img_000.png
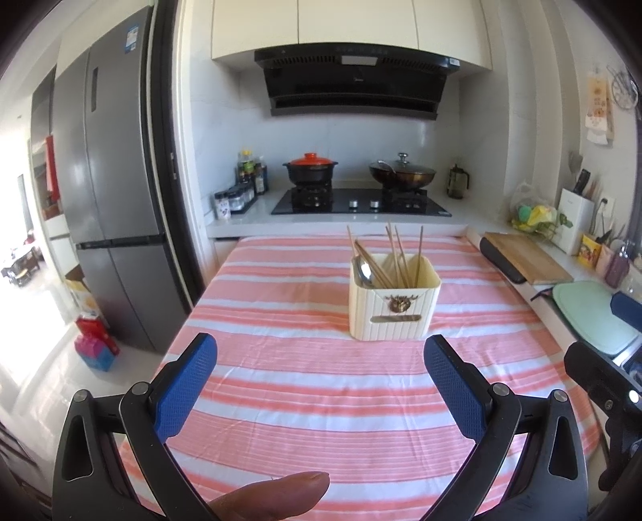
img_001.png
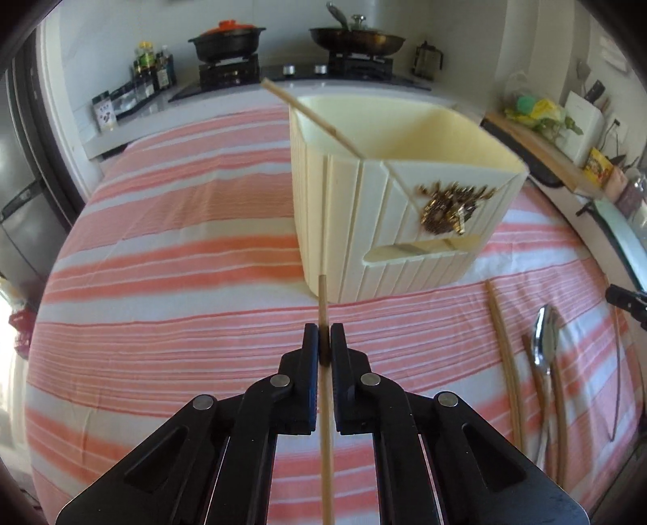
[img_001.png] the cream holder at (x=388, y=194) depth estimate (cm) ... 11.4
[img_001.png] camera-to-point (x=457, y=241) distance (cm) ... 15.7
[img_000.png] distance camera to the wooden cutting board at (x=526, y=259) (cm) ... 54.6
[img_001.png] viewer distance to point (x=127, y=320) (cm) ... 17.0
